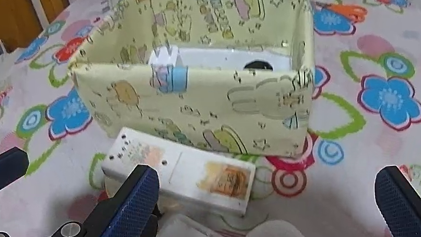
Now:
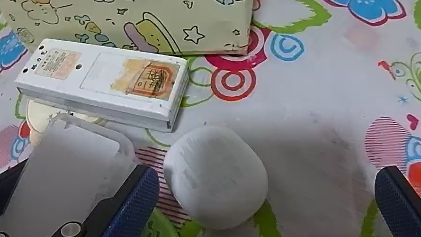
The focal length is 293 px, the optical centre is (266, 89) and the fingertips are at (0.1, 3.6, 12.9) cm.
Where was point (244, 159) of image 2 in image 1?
out of view
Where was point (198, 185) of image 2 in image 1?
out of view
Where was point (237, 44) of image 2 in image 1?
[294, 153]
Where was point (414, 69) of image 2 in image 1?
out of view
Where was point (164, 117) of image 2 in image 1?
[241, 212]
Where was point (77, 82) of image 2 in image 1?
[165, 178]
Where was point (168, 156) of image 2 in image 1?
out of view
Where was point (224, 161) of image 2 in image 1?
out of view
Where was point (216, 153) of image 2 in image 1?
out of view
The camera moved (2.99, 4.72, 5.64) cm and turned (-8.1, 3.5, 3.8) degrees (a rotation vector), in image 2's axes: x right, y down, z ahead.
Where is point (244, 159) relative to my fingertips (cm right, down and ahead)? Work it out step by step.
In image 1: out of view, so can't triangulate
Estimated depth ≈ 13.6 cm
Right of the camera = (x - centre x) × depth / focal length = (244 - 266) × 13.6 / 293 = -1.0 cm
Down from the camera = (y - centre y) × depth / focal length = (159 - 89) × 13.6 / 293 = 3.2 cm
Offset = (right, down, depth) - fingertips = (-1.0, 3.2, 13.6) - (0.1, 3.6, 12.9) = (-1.1, -0.4, 0.7) cm
If I closed now, would that point be between the fingertips? maybe
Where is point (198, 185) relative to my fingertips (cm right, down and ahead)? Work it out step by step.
In image 1: out of view, so can't triangulate
Estimated depth ≈ 12.7 cm
Right of the camera ≈ -3.1 cm
Down from the camera ≈ 4.4 cm
Offset = (right, down, depth) - fingertips = (-3.1, 4.4, 12.7) - (0.1, 3.6, 12.9) = (-3.2, 0.8, -0.2) cm
If I closed now, would that point be between the fingertips? maybe
